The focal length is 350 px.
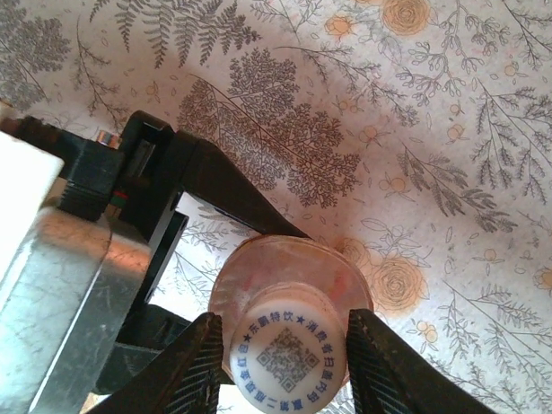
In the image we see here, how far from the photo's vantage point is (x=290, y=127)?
0.281 metres

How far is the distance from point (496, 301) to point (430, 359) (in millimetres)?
68

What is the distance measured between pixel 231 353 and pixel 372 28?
0.282m

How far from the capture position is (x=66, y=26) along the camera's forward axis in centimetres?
29.5

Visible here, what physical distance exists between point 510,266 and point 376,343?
0.254 metres

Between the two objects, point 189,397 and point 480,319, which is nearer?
point 189,397

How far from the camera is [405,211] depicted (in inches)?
10.72

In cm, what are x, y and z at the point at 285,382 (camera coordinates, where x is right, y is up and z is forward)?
(0.3, -4.7, 9.3)

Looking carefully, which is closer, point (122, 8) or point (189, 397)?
point (189, 397)

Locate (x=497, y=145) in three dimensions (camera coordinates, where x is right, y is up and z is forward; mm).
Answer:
(176, 48, 274)

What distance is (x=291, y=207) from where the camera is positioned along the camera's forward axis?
27.6cm

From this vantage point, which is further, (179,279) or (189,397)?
(179,279)

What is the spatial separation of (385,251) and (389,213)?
30 mm

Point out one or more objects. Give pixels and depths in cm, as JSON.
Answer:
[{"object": "white bottle cap", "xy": [285, 364], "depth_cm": 9.2}]

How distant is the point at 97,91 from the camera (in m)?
0.290

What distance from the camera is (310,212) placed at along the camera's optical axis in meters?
0.275

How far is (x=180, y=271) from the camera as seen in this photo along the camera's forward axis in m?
0.275

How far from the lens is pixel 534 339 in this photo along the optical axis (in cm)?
26.1
